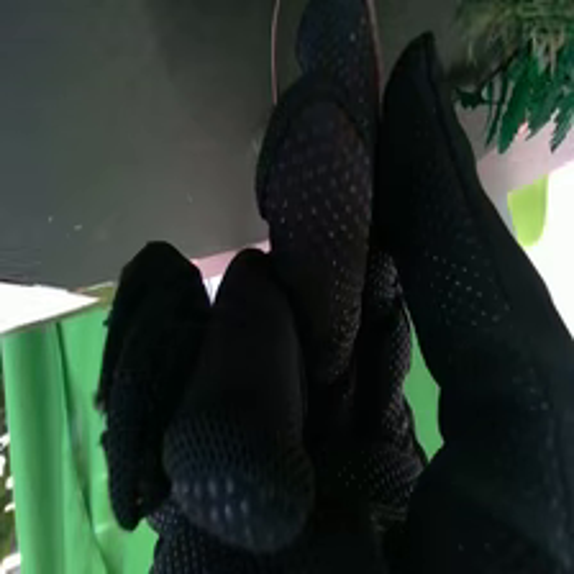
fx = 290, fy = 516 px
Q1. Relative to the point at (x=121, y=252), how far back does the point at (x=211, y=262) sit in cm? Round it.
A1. 10 cm

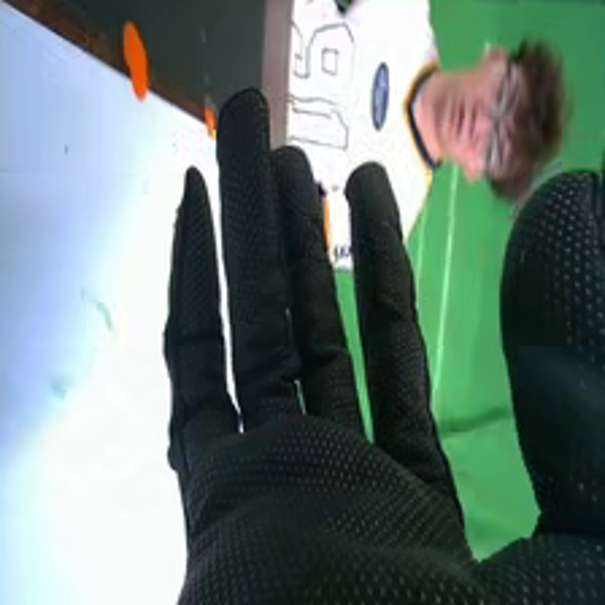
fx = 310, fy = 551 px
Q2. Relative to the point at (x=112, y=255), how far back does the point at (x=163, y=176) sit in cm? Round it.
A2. 3 cm

